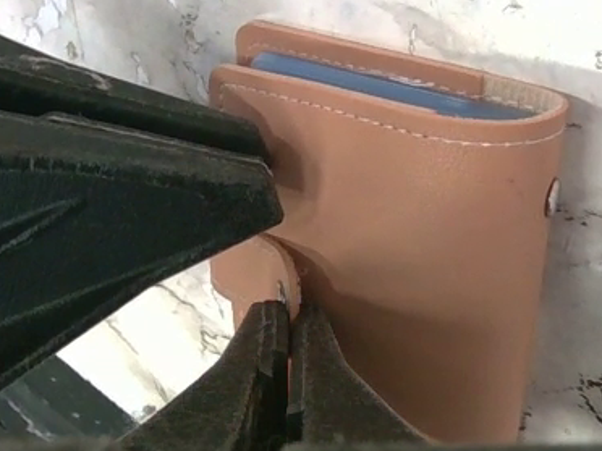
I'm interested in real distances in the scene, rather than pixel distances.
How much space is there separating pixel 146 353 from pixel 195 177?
144 mm

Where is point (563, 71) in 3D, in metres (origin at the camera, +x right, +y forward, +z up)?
(0.043, 0.112, 0.025)

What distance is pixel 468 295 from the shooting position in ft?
0.40

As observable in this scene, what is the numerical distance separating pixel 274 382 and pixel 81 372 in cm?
21.4

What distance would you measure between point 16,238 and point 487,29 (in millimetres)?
86

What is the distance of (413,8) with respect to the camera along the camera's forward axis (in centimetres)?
12.6

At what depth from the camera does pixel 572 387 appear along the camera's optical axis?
0.14 m

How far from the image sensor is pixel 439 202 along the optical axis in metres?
0.12

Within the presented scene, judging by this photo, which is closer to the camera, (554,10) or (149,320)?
(554,10)

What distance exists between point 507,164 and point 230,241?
0.05 meters

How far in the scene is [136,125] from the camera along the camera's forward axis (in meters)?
0.13

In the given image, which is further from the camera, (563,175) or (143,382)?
(143,382)

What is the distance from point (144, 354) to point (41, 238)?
0.457 feet

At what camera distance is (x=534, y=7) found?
0.365ft

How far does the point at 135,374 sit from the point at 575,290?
17.9 cm

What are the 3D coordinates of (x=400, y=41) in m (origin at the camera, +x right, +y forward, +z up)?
(0.019, 0.130, 0.034)

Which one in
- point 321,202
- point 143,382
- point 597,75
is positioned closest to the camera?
point 597,75

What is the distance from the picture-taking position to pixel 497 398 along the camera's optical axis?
0.13 m

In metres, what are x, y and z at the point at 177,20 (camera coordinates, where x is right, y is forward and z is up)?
(-0.029, 0.168, 0.049)

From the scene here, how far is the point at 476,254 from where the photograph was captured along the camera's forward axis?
11.8 cm

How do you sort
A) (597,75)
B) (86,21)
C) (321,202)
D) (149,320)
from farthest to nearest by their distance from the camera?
1. (149,320)
2. (86,21)
3. (321,202)
4. (597,75)

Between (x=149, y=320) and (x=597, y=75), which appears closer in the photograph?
(x=597, y=75)

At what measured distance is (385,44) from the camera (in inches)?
5.22
